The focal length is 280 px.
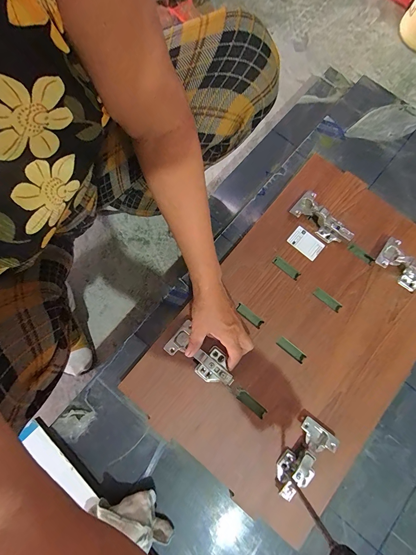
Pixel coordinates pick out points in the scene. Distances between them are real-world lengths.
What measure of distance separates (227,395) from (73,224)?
352 millimetres

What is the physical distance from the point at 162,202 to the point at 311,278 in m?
0.301

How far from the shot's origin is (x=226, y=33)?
0.289 metres

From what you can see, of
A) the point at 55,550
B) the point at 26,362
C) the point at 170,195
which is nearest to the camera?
the point at 55,550

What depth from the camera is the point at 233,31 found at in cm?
28.6

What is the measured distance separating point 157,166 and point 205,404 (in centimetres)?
36.3

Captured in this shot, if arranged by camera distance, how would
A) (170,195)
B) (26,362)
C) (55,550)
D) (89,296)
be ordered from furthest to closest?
(89,296) → (170,195) → (26,362) → (55,550)

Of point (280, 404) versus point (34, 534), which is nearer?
point (34, 534)

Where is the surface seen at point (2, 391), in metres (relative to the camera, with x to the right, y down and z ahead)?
(-0.147, 0.082, 0.201)

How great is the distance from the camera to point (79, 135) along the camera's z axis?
25.3 centimetres

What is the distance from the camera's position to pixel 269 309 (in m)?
0.490

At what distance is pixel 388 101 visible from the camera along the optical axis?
1.933ft

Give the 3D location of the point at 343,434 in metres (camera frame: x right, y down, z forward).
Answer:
(0.210, 0.244, 0.437)

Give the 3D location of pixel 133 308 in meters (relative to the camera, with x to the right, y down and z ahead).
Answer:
(-0.159, 0.066, 0.596)

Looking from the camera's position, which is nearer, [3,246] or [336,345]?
[3,246]

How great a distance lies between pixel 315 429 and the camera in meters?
0.437

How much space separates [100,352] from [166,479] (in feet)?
0.863

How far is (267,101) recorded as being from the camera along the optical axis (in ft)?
1.107

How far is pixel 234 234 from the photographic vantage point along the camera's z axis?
0.531 m

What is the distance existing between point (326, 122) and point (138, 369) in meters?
0.604

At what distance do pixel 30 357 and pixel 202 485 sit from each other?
1.159 feet

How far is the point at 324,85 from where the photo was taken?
2.050 feet

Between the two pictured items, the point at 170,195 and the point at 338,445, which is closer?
the point at 170,195
